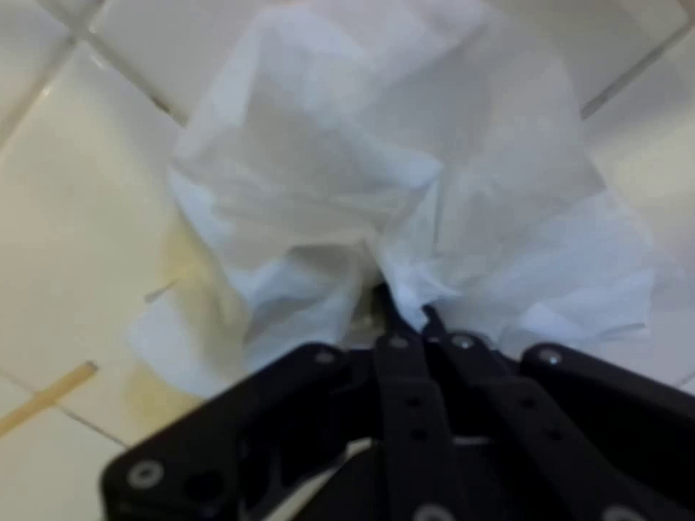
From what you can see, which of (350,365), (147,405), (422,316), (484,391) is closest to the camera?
(484,391)

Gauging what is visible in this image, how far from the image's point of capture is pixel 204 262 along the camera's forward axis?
0.160 metres

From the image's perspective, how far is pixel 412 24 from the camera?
0.426 ft

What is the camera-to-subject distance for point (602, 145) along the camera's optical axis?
15.5 centimetres

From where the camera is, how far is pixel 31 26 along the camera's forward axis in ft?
0.412

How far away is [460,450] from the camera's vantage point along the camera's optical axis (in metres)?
0.095

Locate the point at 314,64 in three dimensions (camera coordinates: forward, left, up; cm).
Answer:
(13.0, 0.8, 4.8)

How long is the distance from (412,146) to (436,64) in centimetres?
2.1

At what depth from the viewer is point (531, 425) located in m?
0.094

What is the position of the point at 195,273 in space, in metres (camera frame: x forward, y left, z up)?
(0.162, 0.047, -0.004)

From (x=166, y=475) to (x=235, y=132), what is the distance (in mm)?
86

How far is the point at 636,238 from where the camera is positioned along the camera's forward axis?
16.0 cm

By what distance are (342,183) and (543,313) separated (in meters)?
0.071

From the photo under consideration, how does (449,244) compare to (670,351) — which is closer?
(449,244)

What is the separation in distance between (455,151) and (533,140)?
0.021 metres

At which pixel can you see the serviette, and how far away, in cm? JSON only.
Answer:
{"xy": [350, 130], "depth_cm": 13.5}

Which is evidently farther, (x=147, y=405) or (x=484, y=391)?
(x=147, y=405)

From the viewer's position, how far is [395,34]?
0.427 feet
